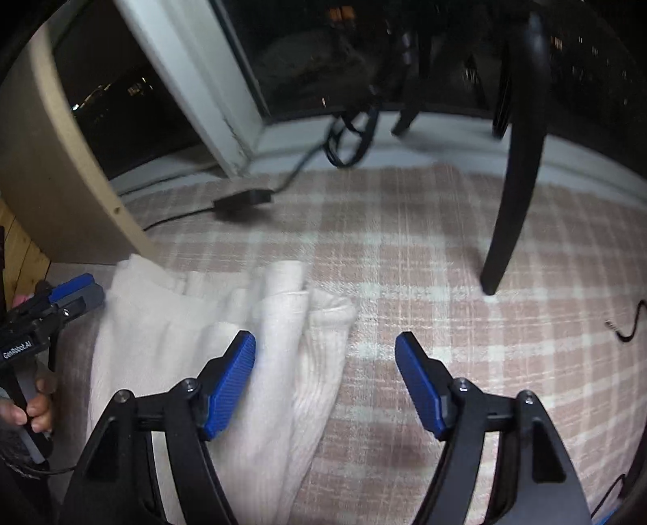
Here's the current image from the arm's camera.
[request] What's farther from the viewpoint: point x=469, y=329 or point x=174, y=200?
[reply] point x=174, y=200
[request] Point x=478, y=306 — depth? In cm, please. A rough figure will do. Digits only.
[reply] 13
[request] Find the depth of point x=157, y=362. In cm, please. A rough figure will do. Digits only.
[reply] 15
